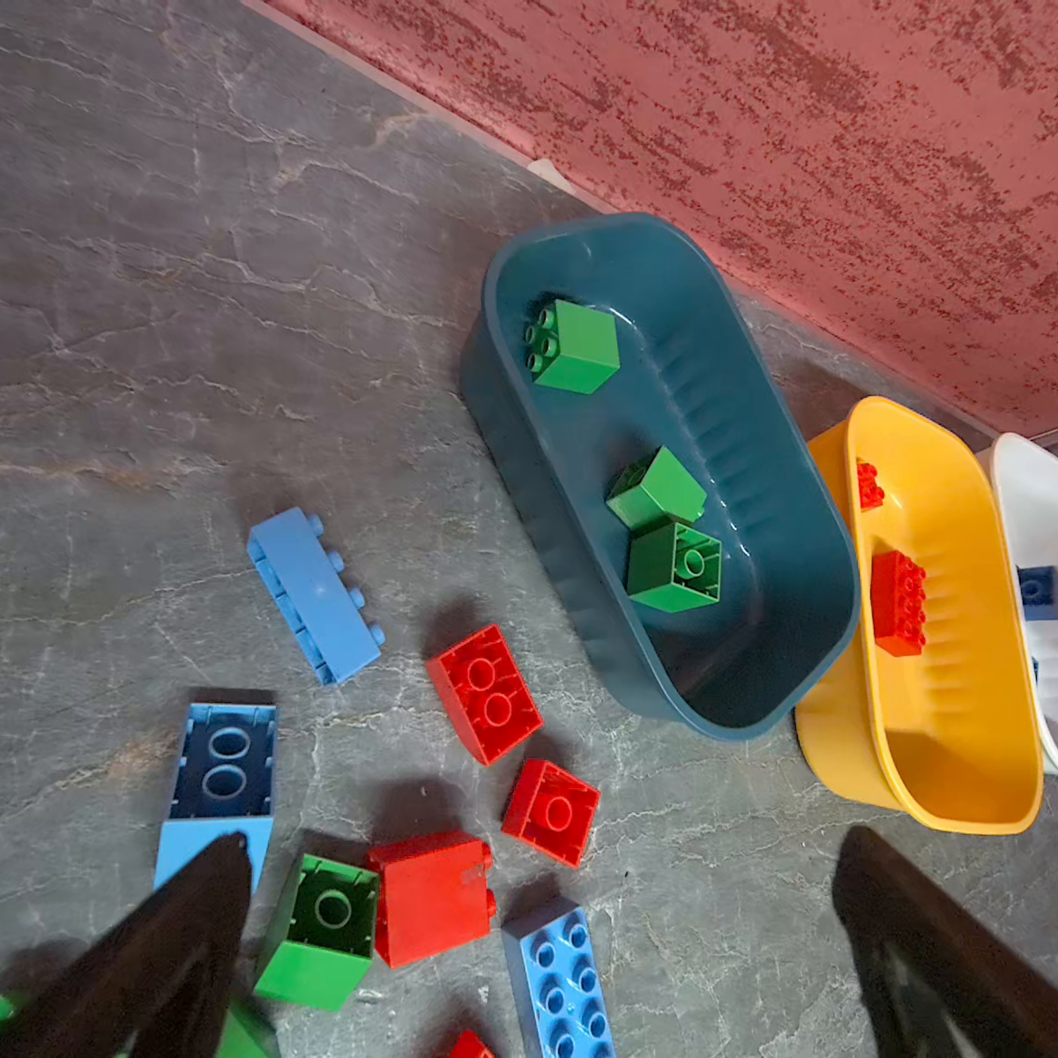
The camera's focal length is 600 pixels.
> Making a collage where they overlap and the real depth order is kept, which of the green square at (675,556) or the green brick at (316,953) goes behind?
The green square.
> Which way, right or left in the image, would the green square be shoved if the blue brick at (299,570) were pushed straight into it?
Right.
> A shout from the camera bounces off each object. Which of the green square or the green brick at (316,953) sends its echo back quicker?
The green brick.
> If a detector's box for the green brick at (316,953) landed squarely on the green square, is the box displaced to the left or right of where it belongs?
Right.
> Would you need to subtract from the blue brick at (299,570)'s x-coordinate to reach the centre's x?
No.
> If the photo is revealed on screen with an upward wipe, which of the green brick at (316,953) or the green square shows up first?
The green brick.
